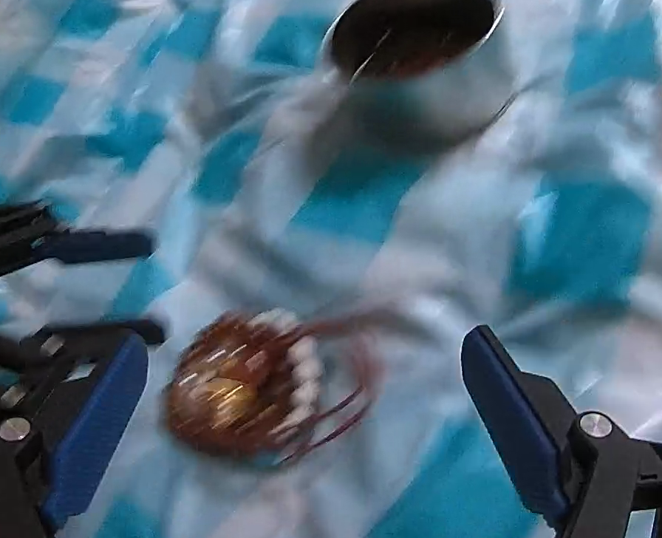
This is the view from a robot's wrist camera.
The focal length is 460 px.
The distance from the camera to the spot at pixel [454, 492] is 14.2 centimeters.
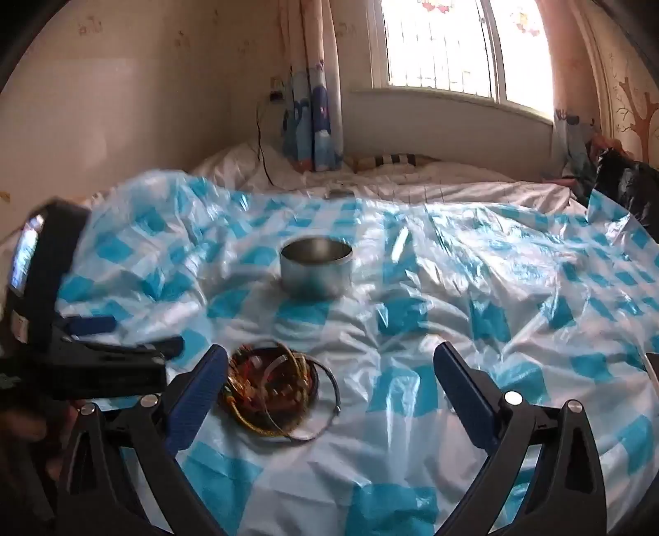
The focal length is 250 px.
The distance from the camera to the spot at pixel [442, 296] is 28.6 centimeters.
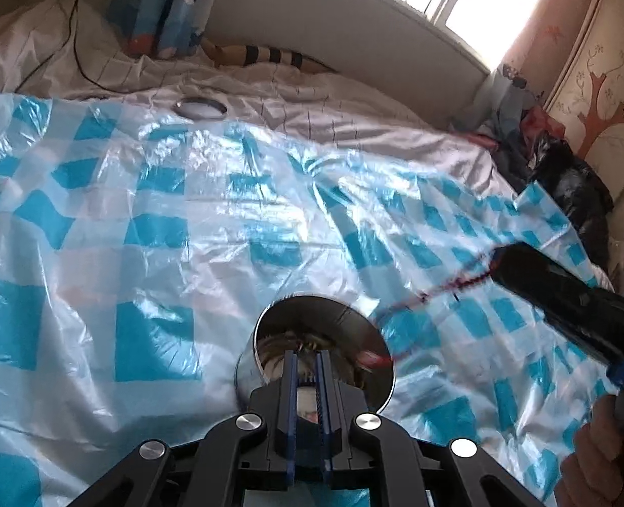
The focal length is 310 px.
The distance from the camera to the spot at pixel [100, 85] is 44.0 centimeters.
